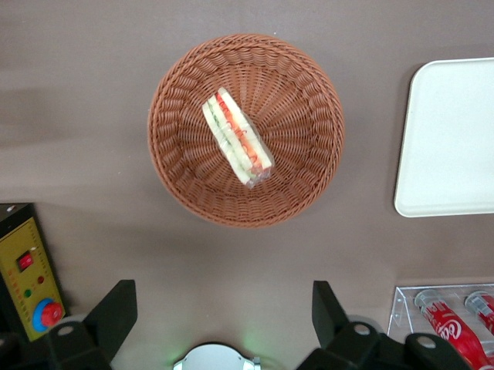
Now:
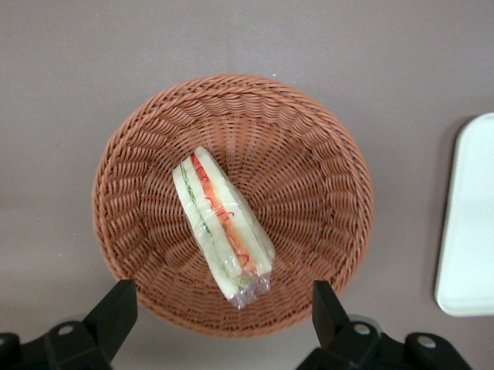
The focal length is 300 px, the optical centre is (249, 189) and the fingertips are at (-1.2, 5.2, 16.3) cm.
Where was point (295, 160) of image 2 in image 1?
[289, 98]
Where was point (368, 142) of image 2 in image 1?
[344, 84]
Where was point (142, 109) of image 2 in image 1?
[182, 59]
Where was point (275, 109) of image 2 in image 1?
[275, 59]
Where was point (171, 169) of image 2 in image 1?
[201, 105]
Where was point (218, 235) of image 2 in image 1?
[236, 144]
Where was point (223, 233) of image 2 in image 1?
[239, 143]
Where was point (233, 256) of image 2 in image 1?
[246, 157]
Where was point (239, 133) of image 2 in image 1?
[249, 78]
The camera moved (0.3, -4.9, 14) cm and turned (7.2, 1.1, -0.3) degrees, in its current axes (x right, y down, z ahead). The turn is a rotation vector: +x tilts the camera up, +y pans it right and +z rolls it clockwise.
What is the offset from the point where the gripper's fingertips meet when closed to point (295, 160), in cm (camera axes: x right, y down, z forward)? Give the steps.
In image 1: (289, 98)
Lens distortion: small
Without the rotation = (289, 98) rotated by (-7.2, -1.1, 0.3) degrees = (282, 138)
Disparity in y = 138 - 160 = -22 px
Pixels from centre = 138 - 189 = -51 px
Depth = (focal length * move down - pixels from centre * move ahead) / disparity = (300 * (-4.9) - (-51) * 14) / (-22) = (-1470 - (-714)) / (-22) = -756 / (-22) = 34.4 cm
Right of the camera = (x - centre x) * depth / focal length = (295 - 249) * 34.4 / 300 = 5.3 cm
Down from the camera = (y - centre y) * depth / focal length = (160 - 189) * 34.4 / 300 = -3.3 cm
From the fingertips = (right, down, depth) - fingertips = (5.3, -3.3, 34.4) - (-1.2, 5.2, 16.3) = (6.5, -8.5, 18.1) cm
Would the fingertips close on that exact spot? no
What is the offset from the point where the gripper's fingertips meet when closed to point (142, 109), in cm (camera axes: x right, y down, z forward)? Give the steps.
In image 1: (182, 59)
Lens distortion: small
Without the rotation = (182, 59) rotated by (-7.2, -1.1, 0.3) degrees = (180, 101)
Disparity in x = 180 - 142 = 38 px
Pixels from centre = 180 - 249 = -69 px
Depth = (focal length * move right - pixels from centre * move ahead) / disparity = (300 * 0.3 - (-69) * 14) / 38 = (90 - (-966)) / 38 = 1056 / 38 = 27.8 cm
Right of the camera = (x - centre x) * depth / focal length = (142 - 249) * 27.8 / 300 = -9.9 cm
Down from the camera = (y - centre y) * depth / focal length = (109 - 189) * 27.8 / 300 = -7.4 cm
From the fingertips = (right, down, depth) - fingertips = (-9.9, -7.4, 27.8) - (-1.2, 5.2, 16.3) = (-8.7, -12.6, 11.5) cm
Would the fingertips close on that exact spot? no
